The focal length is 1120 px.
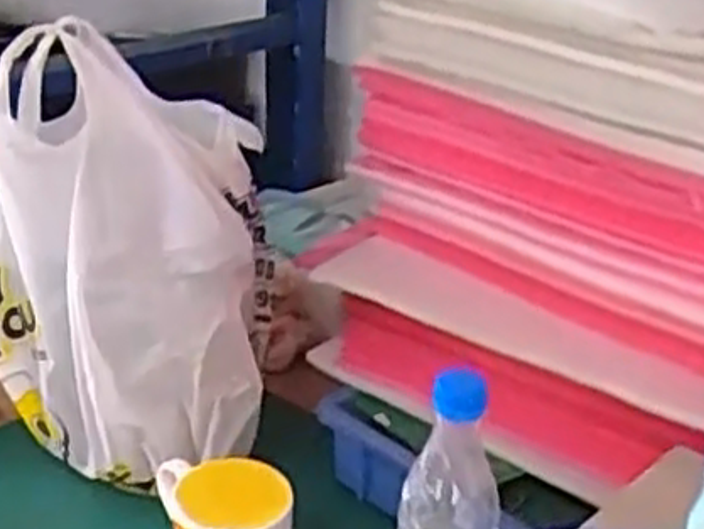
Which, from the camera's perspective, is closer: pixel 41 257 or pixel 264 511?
pixel 264 511

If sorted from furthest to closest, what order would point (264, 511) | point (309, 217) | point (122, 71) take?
1. point (309, 217)
2. point (122, 71)
3. point (264, 511)

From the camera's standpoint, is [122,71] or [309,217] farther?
[309,217]

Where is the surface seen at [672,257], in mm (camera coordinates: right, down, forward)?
(233, -5, 829)

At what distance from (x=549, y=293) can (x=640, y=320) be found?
76mm

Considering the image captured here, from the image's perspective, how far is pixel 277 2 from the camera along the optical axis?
138.9 centimetres

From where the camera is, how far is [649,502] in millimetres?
717

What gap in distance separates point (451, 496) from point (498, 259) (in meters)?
0.27

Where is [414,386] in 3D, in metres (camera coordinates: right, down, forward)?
(0.053, 0.103, 0.960)

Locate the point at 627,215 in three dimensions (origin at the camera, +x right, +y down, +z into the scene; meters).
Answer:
(0.202, -0.036, 0.835)

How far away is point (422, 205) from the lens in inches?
38.06

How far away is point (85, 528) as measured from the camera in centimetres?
89.0

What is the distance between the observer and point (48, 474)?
94.2 centimetres

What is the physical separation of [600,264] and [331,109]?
25.05 inches

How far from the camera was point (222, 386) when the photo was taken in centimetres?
89.0

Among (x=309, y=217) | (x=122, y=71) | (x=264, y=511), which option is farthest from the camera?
(x=309, y=217)

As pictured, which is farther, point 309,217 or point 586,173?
point 309,217

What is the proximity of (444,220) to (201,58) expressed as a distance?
1.452 feet

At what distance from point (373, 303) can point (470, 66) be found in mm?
208

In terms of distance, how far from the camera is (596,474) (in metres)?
0.86

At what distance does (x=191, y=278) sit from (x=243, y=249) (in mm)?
67

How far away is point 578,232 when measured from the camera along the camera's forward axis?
0.87 m

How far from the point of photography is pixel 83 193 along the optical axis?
834mm
